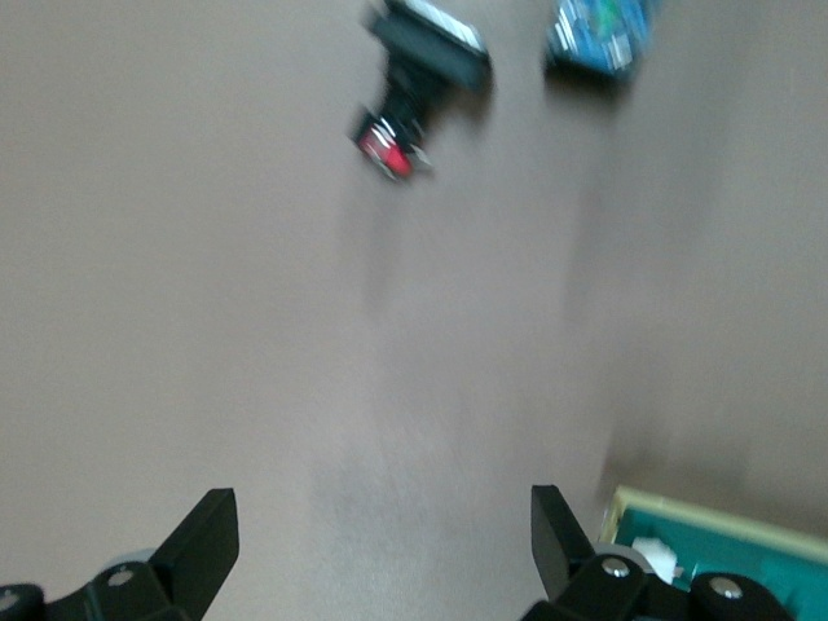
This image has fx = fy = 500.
Question: If we only count the gripper's forward direction, how far is the switch near x=412, y=80 from the fingertips?
a) 90mm
b) 59mm
Answer: b) 59mm

Question: How much lateral travel brings the tool tip in line with the switch near x=412, y=80 (mm)?
Answer: 9mm right

Question: On the wrist camera, does the arm need to shift up or down to be pointed dead at the switch near x=412, y=80?
a) down
b) up
Answer: b) up

